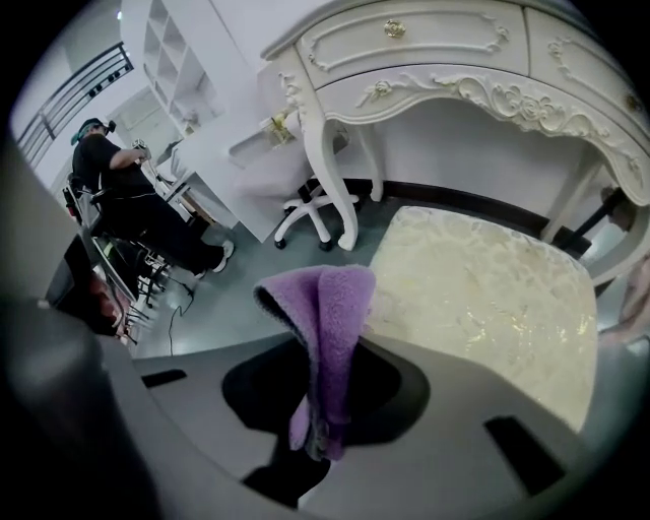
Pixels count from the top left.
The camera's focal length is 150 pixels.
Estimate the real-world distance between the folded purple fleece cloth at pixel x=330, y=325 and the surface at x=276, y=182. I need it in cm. Close to 50.3 cm.
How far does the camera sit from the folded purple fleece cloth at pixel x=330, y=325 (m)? About 0.074 m.
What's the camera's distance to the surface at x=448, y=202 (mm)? Approximately 645 mm.
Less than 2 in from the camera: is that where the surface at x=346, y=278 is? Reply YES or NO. NO
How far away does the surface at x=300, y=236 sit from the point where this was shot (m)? Roughly 0.896 m from the viewpoint.
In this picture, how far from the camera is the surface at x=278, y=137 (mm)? Depth: 630 mm.
